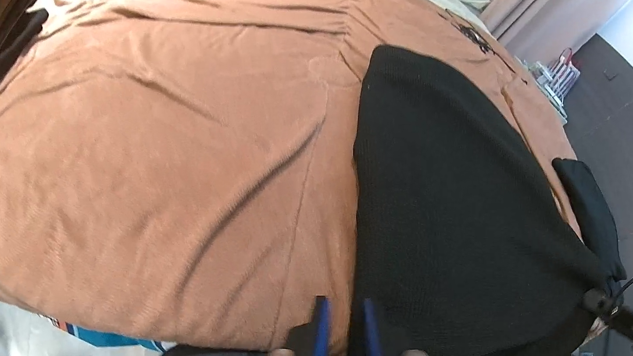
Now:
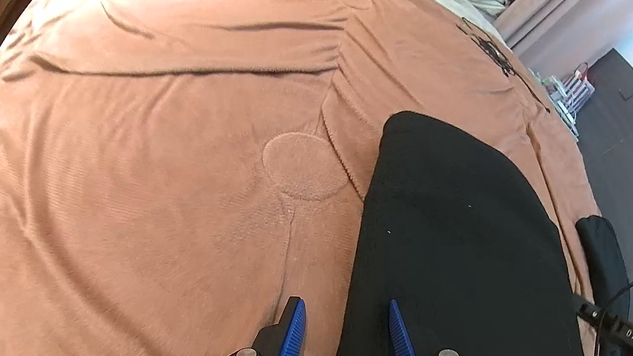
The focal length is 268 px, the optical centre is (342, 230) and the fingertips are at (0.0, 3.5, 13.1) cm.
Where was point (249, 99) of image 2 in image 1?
[295, 41]
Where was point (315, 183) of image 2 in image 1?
[340, 78]
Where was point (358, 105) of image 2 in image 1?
[362, 50]
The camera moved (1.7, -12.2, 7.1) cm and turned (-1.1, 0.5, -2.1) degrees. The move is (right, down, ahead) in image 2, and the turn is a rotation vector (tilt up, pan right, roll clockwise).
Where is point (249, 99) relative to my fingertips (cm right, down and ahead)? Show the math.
In image 1: (295, 41)
Lens distortion: too large to triangulate
Depth by eye: about 15.5 cm
Right of the camera: about -6.2 cm
Down from the camera: about -8.7 cm
From the fingertips = (right, down, depth) - fingertips = (-6.2, -8.7, 15.5) - (0.0, 3.5, 13.1) = (-6.2, -12.2, 2.4) cm
Would closing now pinch that exact spot? no
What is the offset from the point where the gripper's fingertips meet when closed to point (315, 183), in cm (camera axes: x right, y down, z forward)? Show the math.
In image 1: (340, 78)
Lens distortion: too large to triangulate
Depth by eye: about 15.2 cm
Right of the camera = (x - centre x) * depth / focal length = (315 - 342) * 15.2 / 268 = -1.5 cm
Down from the camera = (y - centre y) * depth / focal length = (183 - 230) * 15.2 / 268 = -2.7 cm
From the fingertips = (right, down, depth) - fingertips = (-1.5, -2.7, 15.2) - (0.0, 3.5, 13.1) = (-1.5, -6.2, 2.1) cm
Would closing now pinch that exact spot? no
